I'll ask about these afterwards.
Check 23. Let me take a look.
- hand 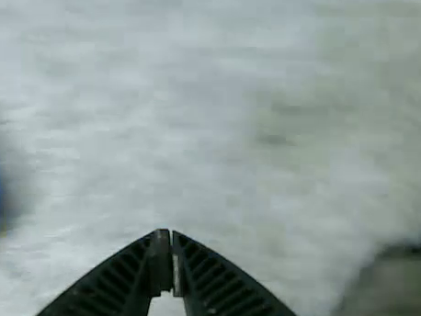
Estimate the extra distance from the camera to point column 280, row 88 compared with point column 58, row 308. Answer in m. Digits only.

0.067

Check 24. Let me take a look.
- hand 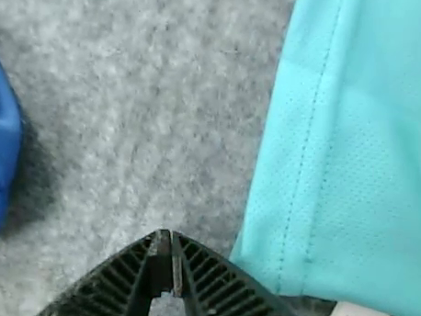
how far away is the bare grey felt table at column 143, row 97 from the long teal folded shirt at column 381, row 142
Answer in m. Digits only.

0.073

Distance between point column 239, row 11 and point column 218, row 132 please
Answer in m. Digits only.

0.038

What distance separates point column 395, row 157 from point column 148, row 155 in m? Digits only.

0.073

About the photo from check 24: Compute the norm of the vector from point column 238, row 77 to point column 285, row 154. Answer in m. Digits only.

0.030

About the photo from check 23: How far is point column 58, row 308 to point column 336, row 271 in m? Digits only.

0.146

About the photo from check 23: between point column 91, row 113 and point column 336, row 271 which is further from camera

point column 336, row 271

